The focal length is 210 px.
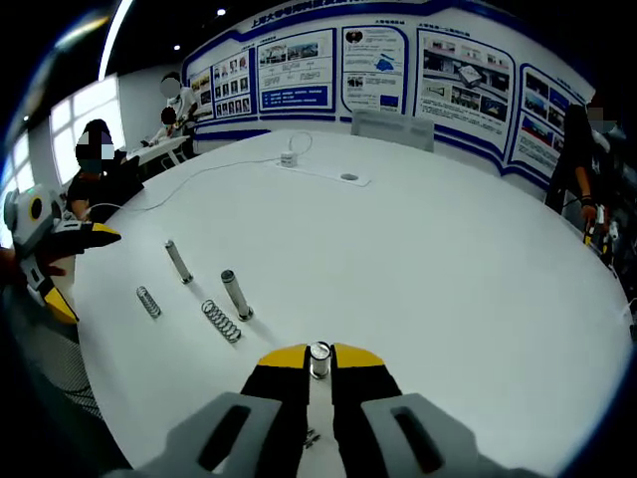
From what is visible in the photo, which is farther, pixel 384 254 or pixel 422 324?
pixel 384 254

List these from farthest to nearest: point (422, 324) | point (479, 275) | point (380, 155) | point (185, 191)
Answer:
point (380, 155), point (185, 191), point (479, 275), point (422, 324)

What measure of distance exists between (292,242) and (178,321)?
0.173 m

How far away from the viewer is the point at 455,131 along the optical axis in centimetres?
143.9

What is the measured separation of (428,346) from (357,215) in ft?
0.739

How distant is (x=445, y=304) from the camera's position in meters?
0.197

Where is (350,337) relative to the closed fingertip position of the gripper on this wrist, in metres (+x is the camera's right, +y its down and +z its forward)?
(0.021, 0.019, 0.048)

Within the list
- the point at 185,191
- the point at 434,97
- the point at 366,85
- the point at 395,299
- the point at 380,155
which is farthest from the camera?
the point at 366,85

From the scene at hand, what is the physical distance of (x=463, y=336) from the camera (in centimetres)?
16.4

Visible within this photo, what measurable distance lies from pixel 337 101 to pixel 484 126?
151.9 cm

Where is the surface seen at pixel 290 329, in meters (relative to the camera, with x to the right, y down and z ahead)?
(-0.029, 0.075, 0.179)

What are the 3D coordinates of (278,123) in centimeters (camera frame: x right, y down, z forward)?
(-58.6, -163.3, 240.8)

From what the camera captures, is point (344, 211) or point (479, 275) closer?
point (479, 275)

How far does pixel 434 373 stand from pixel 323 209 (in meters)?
0.283

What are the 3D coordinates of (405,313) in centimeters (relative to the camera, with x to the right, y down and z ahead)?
(8.3, 6.7, 19.1)

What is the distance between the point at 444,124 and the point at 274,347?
2.132 m

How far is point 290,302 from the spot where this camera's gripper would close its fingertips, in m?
0.085

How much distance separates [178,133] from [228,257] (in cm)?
262.3

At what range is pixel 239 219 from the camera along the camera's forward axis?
32.0 cm

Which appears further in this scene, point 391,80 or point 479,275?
point 391,80

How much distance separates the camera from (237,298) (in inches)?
6.47

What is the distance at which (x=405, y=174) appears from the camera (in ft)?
1.657

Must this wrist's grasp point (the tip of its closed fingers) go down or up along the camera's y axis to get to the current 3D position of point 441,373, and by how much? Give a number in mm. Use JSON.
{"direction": "down", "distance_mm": 50}

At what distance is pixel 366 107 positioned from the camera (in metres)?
1.757

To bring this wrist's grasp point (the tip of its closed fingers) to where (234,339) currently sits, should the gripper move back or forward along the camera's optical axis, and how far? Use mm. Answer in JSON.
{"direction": "forward", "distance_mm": 38}

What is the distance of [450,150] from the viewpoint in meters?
1.578

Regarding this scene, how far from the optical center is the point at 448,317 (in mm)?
183
